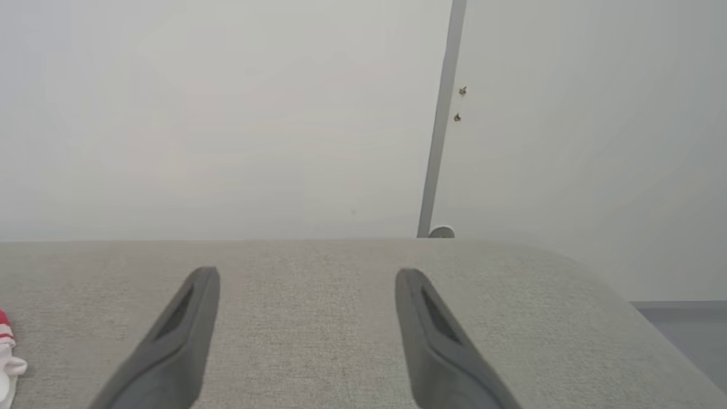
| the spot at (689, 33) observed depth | 0.685 meters. |
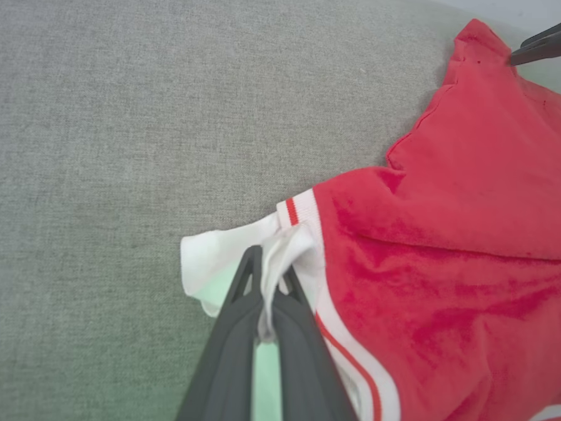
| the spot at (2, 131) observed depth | 0.137 meters. |
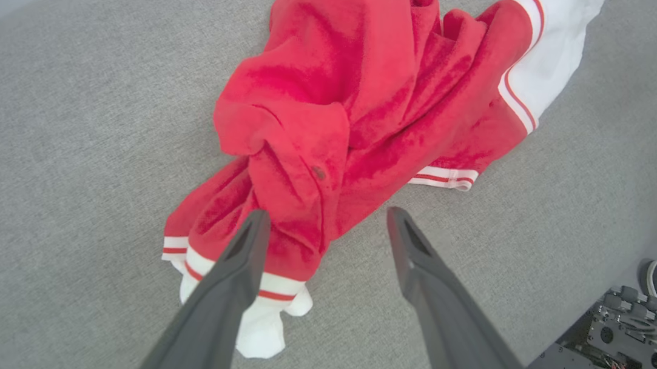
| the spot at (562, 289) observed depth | 0.243 meters. |
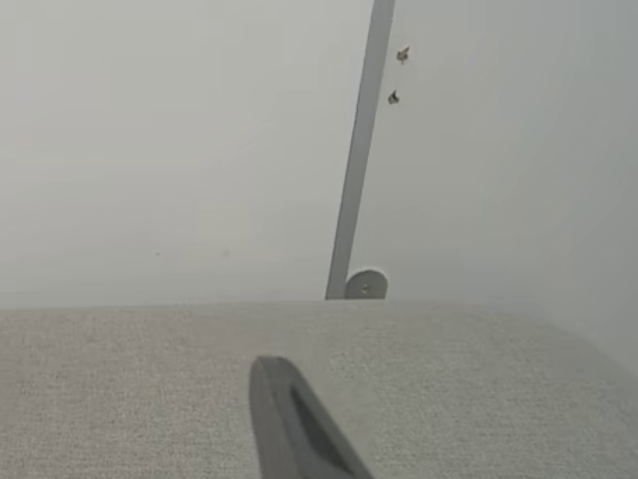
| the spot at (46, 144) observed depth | 0.546 meters. |
